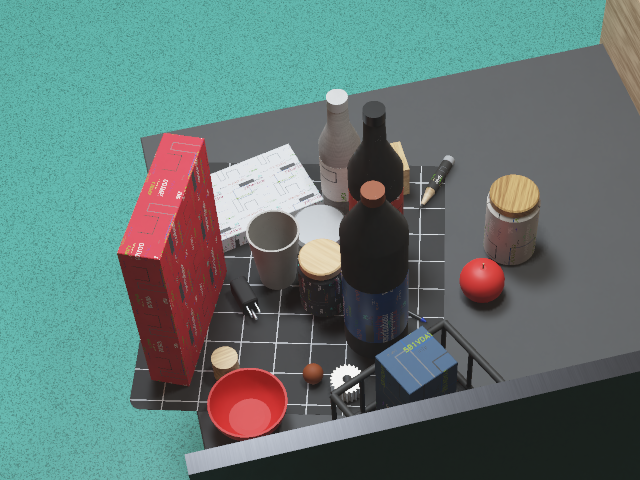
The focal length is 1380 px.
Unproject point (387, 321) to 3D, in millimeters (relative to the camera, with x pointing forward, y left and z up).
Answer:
(1820, -89, -108)

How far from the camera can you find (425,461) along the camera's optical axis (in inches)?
48.37

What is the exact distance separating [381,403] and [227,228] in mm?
416

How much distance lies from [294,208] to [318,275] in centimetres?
19.2

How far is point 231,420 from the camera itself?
183.5cm

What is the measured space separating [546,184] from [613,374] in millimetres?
900

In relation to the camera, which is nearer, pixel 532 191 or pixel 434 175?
pixel 532 191

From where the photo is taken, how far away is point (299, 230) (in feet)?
6.227

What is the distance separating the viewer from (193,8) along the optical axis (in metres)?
3.326

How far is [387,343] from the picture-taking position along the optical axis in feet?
6.107

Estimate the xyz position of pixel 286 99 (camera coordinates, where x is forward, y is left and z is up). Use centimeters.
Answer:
(312.8, 7.6, 32.0)

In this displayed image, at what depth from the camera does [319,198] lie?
6.650 ft

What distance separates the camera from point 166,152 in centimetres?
174.9

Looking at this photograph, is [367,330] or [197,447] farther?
[197,447]

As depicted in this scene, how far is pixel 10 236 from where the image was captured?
292.3 cm

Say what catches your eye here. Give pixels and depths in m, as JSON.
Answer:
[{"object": "bottle", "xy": [336, 150], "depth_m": 1.924}, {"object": "cup", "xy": [274, 237], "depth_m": 1.958}]

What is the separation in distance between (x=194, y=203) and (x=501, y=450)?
2.145 feet
